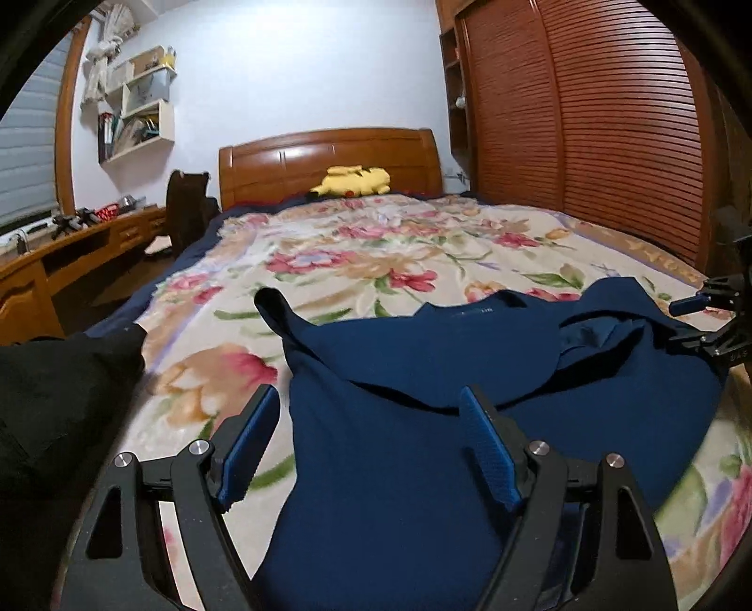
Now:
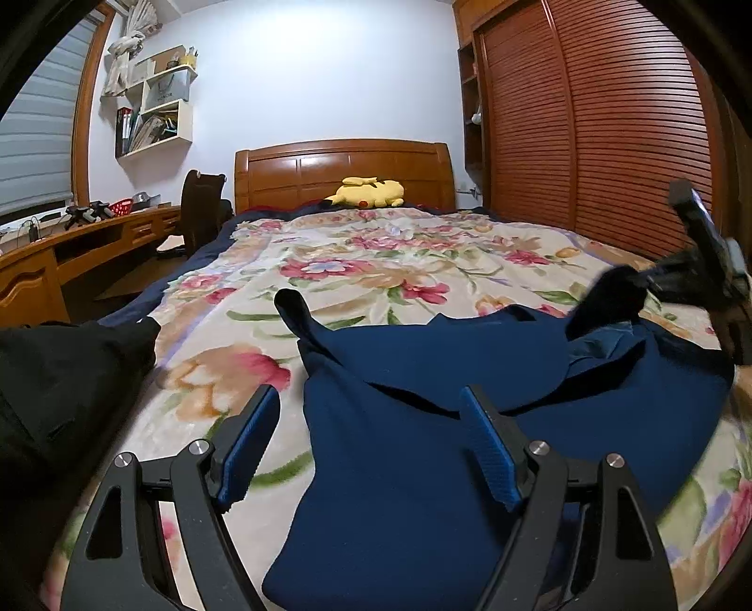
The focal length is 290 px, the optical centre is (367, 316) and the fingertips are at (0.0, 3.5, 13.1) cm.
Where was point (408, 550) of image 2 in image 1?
[397, 551]
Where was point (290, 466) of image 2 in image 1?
[279, 468]
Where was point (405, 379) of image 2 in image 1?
[390, 376]
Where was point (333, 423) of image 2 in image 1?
[317, 424]
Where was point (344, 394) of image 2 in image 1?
[330, 391]
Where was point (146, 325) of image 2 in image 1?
[133, 332]
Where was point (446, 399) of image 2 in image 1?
[434, 396]
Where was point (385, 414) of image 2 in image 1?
[371, 411]
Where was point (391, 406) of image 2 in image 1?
[376, 404]
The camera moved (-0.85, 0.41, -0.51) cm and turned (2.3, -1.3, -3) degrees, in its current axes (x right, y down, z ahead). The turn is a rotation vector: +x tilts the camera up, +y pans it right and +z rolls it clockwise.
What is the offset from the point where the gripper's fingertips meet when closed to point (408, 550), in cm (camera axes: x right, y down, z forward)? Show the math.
Match in image 1: (397, 551)
Lens distortion: too large to triangulate
Depth: about 11.0 cm
Right of the camera: about 2.1 cm
Down from the camera: about 11.8 cm
From the fingertips = (right, down, depth) - fingertips = (2.1, 11.8, 11.0) - (0.0, 3.5, 13.1) = (2.1, 8.3, -2.1) cm
Between the fingers? no
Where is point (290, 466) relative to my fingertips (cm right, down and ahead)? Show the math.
Match in image 1: (279, 468)
Lens distortion: too large to triangulate
Depth: about 16.5 cm
Right of the camera: about -5.0 cm
Down from the camera: about 9.7 cm
From the fingertips = (right, down, depth) - fingertips = (-5.0, 9.7, 16.5) - (0.0, 3.5, 13.1) = (-5.0, 6.2, 3.4) cm
Between the fingers? no
